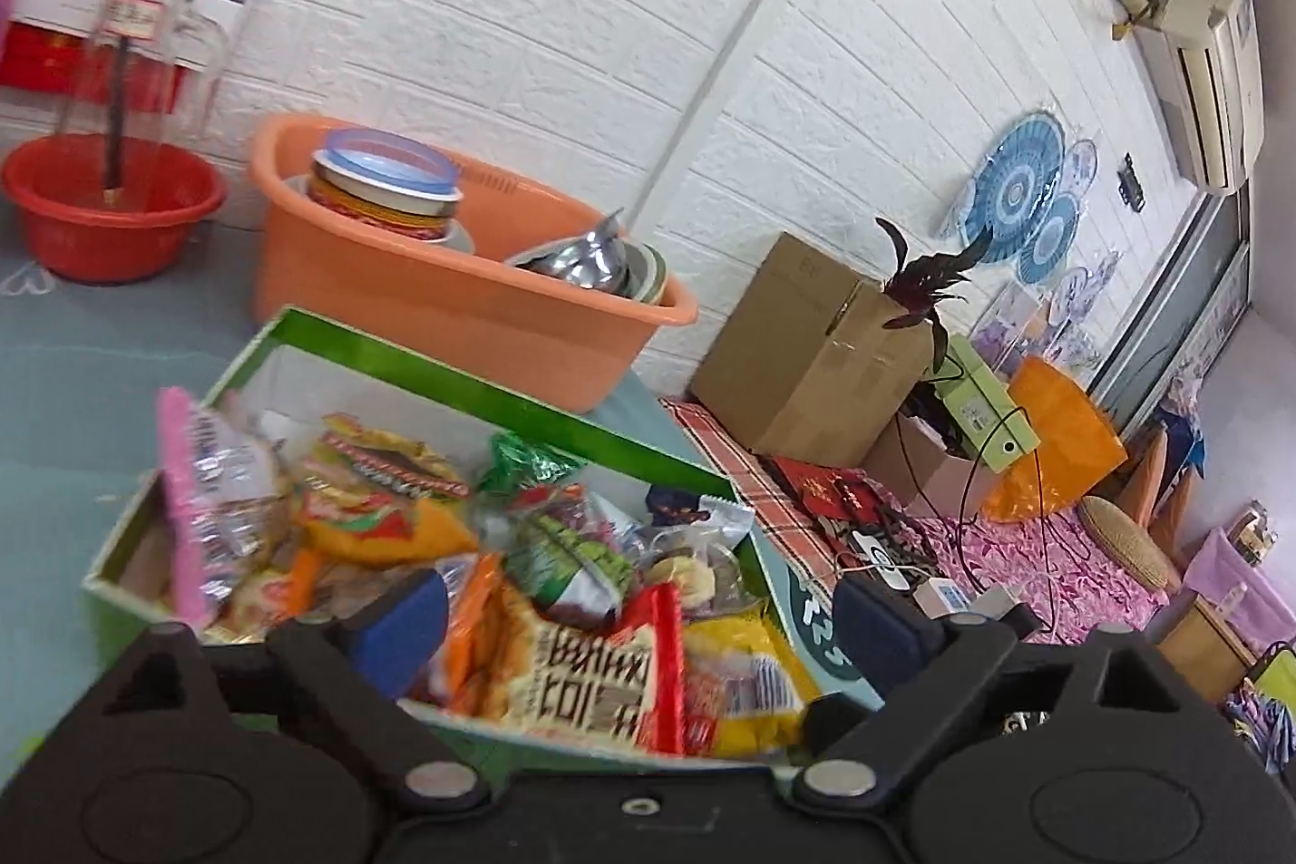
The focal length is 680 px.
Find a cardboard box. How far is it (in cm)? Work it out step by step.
Pixel: (803, 376)
Endpoints: (760, 453), (867, 278)
Size in the image = √((867 − 760)² + (453 − 278)²) = 205 px
Real size ≈ 24.3 cm
Distance = focal length × real size / size in the image = 680 × 24.3 / 205 = 80.6 cm
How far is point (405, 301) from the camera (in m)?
0.35
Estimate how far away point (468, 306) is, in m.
0.37
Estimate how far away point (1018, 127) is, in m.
0.88
